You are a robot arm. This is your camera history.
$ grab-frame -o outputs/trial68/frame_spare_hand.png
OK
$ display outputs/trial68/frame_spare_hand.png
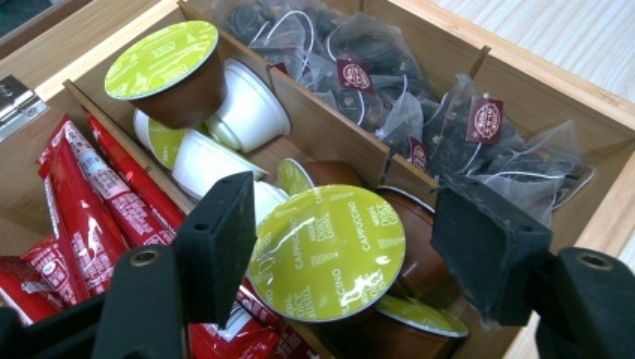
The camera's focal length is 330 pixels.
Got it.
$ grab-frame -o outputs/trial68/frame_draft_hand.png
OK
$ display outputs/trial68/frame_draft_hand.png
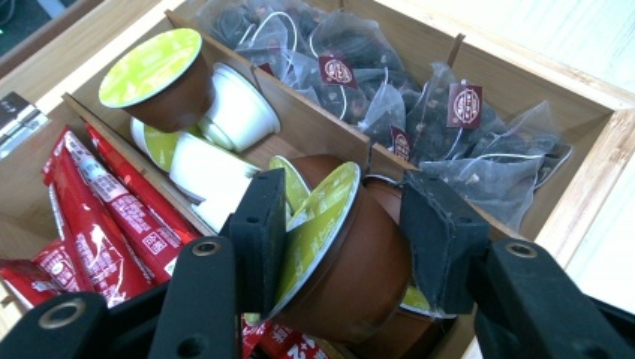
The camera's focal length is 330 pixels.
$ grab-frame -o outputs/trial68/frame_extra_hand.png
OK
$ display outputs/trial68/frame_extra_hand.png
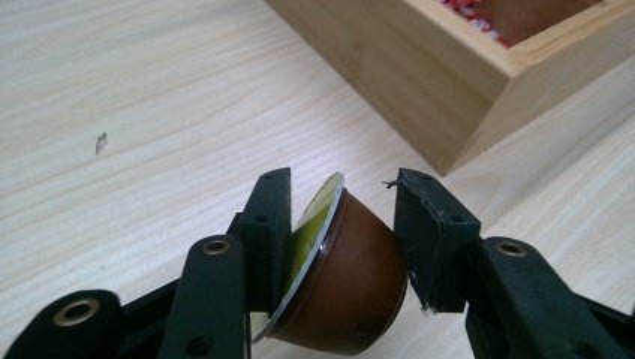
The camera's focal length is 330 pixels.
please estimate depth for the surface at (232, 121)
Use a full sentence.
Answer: The distance from the camera to the surface at (232, 121) is 20.6 cm.
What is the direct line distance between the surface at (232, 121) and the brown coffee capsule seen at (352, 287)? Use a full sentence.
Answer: Taking depth into account, the surface at (232, 121) and the brown coffee capsule seen at (352, 287) are 15.4 cm apart.
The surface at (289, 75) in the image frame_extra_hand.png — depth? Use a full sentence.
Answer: From where the picture was taken, the surface at (289, 75) in the image frame_extra_hand.png is about 23.0 cm away.
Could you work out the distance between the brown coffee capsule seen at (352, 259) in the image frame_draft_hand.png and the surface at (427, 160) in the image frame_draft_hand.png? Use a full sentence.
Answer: The estimated distance from the surface at (427, 160) in the image frame_draft_hand.png to the brown coffee capsule seen at (352, 259) in the image frame_draft_hand.png is 9.9 cm.
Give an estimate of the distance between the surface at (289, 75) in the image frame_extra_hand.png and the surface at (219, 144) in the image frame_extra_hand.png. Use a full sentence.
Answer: Taking depth into account, the surface at (289, 75) in the image frame_extra_hand.png and the surface at (219, 144) in the image frame_extra_hand.png are 7.4 cm apart.
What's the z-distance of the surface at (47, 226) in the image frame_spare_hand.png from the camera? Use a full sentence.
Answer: From where the picture was taken, the surface at (47, 226) in the image frame_spare_hand.png is about 18.2 cm away.
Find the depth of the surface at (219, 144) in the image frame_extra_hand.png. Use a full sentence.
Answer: The z-distance from the camera to the surface at (219, 144) in the image frame_extra_hand.png is 19.6 cm.
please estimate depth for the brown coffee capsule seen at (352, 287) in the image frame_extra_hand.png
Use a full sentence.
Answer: The distance from the camera to the brown coffee capsule seen at (352, 287) in the image frame_extra_hand.png comes out to 8.0 cm.
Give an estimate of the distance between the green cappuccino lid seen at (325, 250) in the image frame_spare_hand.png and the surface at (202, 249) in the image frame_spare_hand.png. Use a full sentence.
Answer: The direct distance between the green cappuccino lid seen at (325, 250) in the image frame_spare_hand.png and the surface at (202, 249) in the image frame_spare_hand.png works out to 4.8 cm.
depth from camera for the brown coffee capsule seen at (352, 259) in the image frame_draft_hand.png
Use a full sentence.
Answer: The distance from the camera to the brown coffee capsule seen at (352, 259) in the image frame_draft_hand.png comes out to 8.1 cm.
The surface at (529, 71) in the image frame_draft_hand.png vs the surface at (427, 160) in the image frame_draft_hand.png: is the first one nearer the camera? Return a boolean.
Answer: true
